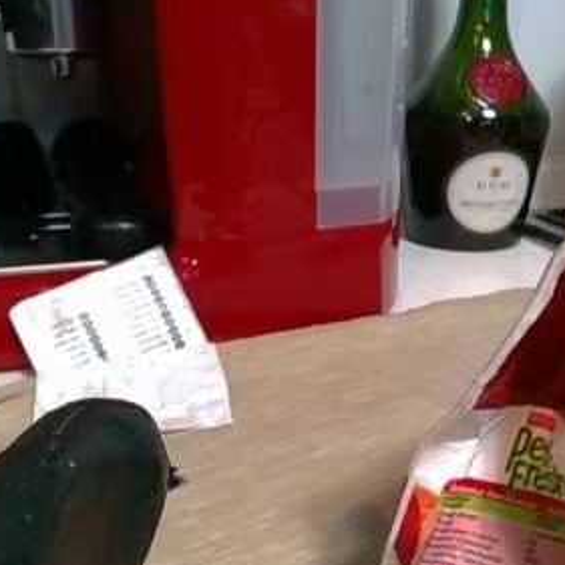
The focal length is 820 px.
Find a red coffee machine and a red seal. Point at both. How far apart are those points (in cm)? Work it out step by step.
Red coffee machine: pixel (236, 17), depth ≈ 35.1 cm
Red seal: pixel (495, 79), depth ≈ 52.7 cm
Offset in the image plane ≈ 15.0 cm
Depth offset = 52.7 - 35.1 = 17.6 cm
Straight-line distance = sqrt(offset in the image plane^2 + depth offset^2) = sqrt(15.0^2 + 17.6^2) = 23.1 cm
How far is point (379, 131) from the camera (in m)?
0.406
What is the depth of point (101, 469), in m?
0.083
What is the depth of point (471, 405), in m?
0.184
